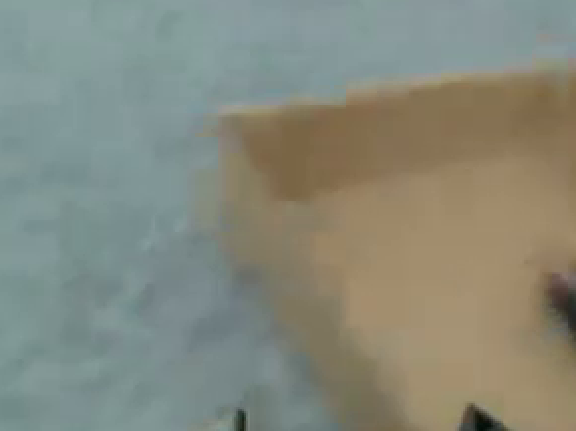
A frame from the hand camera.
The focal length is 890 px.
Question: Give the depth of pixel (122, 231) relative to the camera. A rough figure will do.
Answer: The camera is 29 cm from pixel (122, 231).

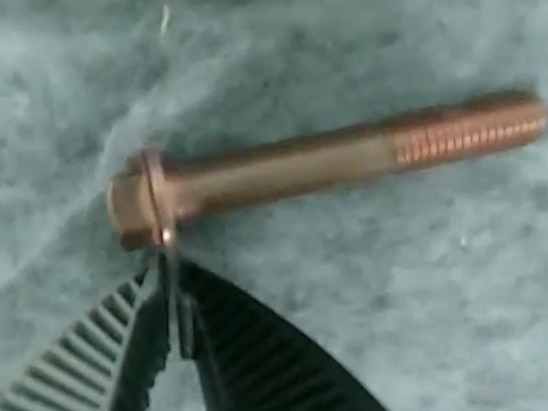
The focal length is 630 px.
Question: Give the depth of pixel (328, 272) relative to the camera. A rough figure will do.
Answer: The camera is 12 cm from pixel (328, 272).

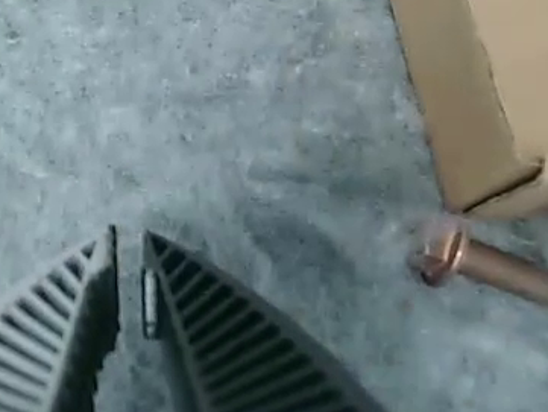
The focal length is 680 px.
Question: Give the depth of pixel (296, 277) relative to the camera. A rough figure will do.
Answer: The camera is 17 cm from pixel (296, 277).

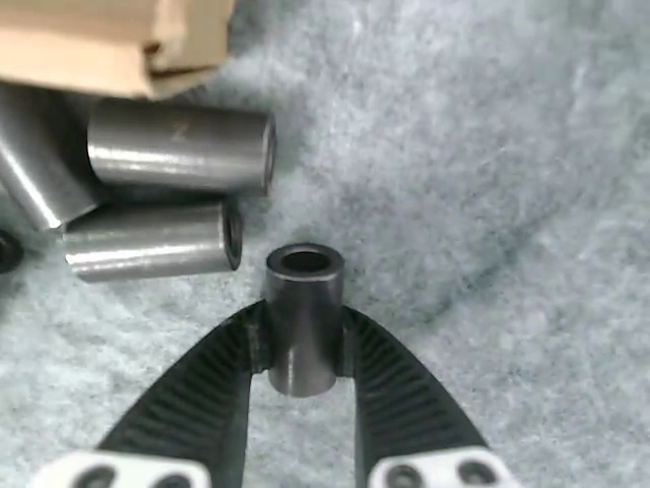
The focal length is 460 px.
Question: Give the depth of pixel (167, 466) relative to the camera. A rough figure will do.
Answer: The camera is 7 cm from pixel (167, 466).

